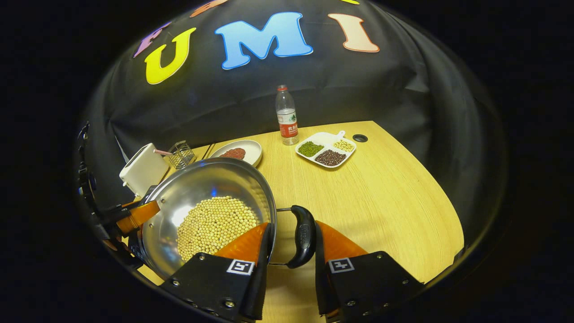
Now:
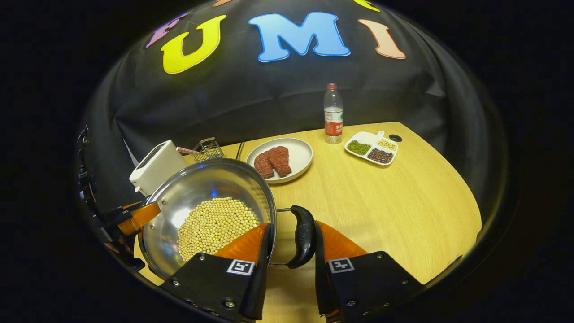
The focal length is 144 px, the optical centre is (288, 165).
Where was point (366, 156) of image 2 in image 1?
[313, 158]
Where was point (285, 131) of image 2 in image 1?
[250, 133]
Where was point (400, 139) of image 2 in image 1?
[365, 139]
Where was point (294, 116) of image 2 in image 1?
[256, 118]
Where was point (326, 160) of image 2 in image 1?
[275, 162]
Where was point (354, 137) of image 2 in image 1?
[310, 138]
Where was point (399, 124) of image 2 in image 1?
[372, 124]
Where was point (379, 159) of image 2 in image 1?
[327, 161]
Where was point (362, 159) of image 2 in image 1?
[309, 161]
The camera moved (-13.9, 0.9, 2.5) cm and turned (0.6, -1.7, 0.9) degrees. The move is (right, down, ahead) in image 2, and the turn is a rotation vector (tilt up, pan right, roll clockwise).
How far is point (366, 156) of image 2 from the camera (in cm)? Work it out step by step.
Same point in image 1: (313, 158)
Lens distortion: too large to triangulate
Estimated depth ≈ 36.4 cm
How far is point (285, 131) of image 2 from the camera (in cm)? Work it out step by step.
Same point in image 1: (250, 133)
Lens distortion: too large to triangulate
Estimated depth ≈ 56.6 cm
